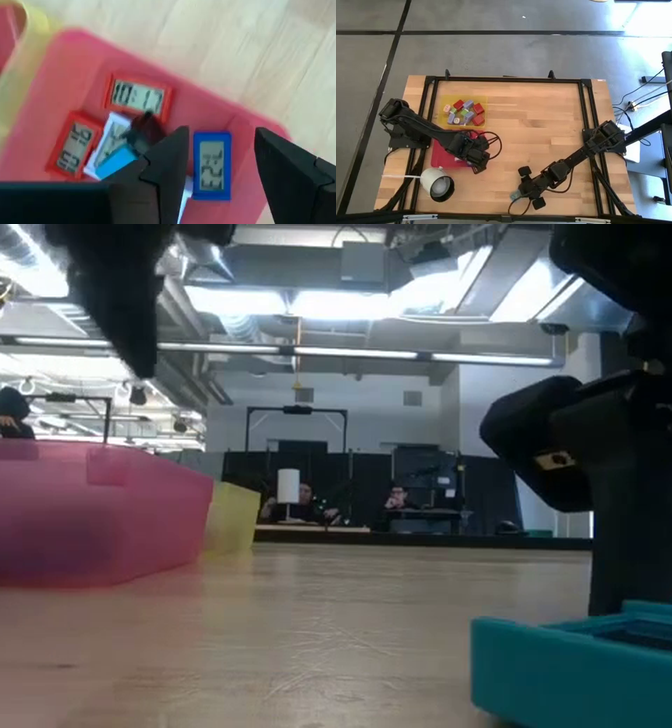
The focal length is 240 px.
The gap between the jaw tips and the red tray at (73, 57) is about 145 mm.
